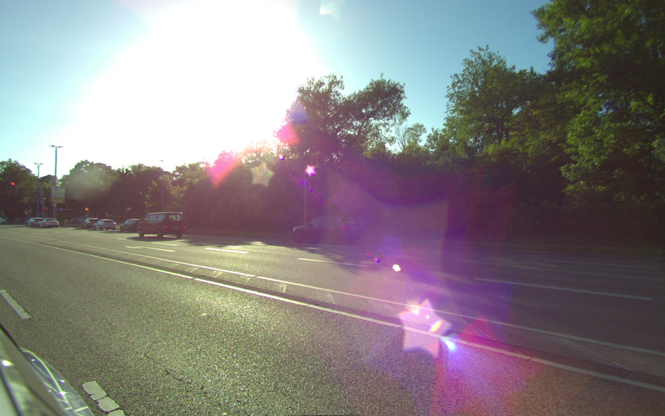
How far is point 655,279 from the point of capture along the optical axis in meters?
8.39

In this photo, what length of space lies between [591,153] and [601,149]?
2278 mm

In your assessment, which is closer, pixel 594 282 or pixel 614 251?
pixel 594 282

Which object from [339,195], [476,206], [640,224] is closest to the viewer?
[640,224]

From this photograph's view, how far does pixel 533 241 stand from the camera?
20.3m

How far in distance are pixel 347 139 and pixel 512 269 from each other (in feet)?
89.8

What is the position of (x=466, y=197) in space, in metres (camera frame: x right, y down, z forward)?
(9.26, -0.62, 23.10)

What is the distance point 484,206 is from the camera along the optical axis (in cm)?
2342

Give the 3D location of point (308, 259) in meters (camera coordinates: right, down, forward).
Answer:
(-0.64, 1.75, 11.79)

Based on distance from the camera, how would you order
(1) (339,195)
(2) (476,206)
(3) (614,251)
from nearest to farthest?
(3) (614,251) → (2) (476,206) → (1) (339,195)

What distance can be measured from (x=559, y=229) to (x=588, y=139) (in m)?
5.42

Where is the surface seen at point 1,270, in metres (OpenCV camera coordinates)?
(-9.16, 1.75, 9.71)

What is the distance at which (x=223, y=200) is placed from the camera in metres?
47.5

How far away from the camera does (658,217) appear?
17.3 metres

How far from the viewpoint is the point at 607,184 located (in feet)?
60.9

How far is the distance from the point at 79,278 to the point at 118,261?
3.87 meters

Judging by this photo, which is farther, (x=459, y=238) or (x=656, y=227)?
(x=459, y=238)

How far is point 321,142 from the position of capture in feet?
107

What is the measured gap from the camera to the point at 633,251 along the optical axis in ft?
46.9

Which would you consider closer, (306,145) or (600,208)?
(600,208)

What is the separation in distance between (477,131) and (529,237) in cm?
1921

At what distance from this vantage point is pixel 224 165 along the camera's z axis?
52.8 metres

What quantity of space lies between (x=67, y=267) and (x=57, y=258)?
132 inches
